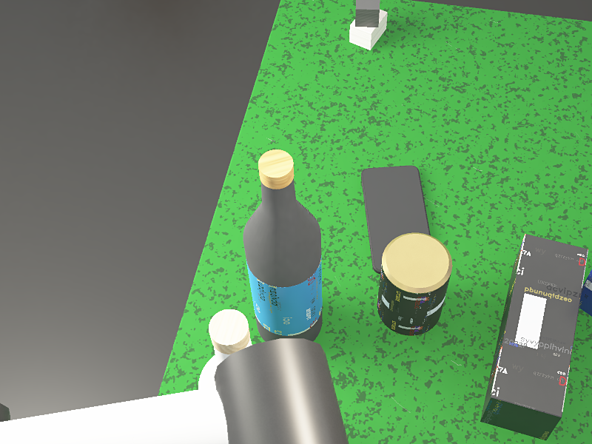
Question: Which of the bottle @ (283, 256) and the spot at pixel (129, 192) is the camera farther from? Reply in plain English.
Answer: In this photo, of the bottle @ (283, 256) and the spot at pixel (129, 192), the more distant one is the spot at pixel (129, 192).

Question: Calculate the distance from the phone @ (392, 206) to the can @ (413, 283). Reply in plain English.
Answer: The phone @ (392, 206) and the can @ (413, 283) sit about 19.4 cm from each other.

Question: What's the depth to the phone @ (392, 206)? Reply in plain English.
Answer: Measured from the camera, the phone @ (392, 206) is 103.7 cm away.

Question: Is the block @ (367, 13) farther from the camera than the can @ (413, 283), or is it the other way around? Reply in plain English.
Answer: In terms of distance to the camera, between the block @ (367, 13) and the can @ (413, 283) the larger belongs to the block.

Question: what depth is the spot at pixel (315, 314) at
Reply in plain English.
Answer: From where the picture was taken, the spot at pixel (315, 314) is about 90.3 cm away.

Question: What is the depth value of the spot at pixel (530, 289)? Reply in plain English.
Answer: Relative to the camera, the spot at pixel (530, 289) sits at a depth of 89.6 cm.

Question: How much more depth does the spot at pixel (268, 21) have than the spot at pixel (493, 30)? Reply in plain English.
Answer: Subtracting the depth of the spot at pixel (493, 30) from that of the spot at pixel (268, 21) gives 94.6 cm.

Question: Give me the direct distance from the bottle @ (283, 256) to the block @ (367, 13). Reply in plain English.
Answer: Measured point to point, the bottle @ (283, 256) and the block @ (367, 13) are 50.4 cm apart.

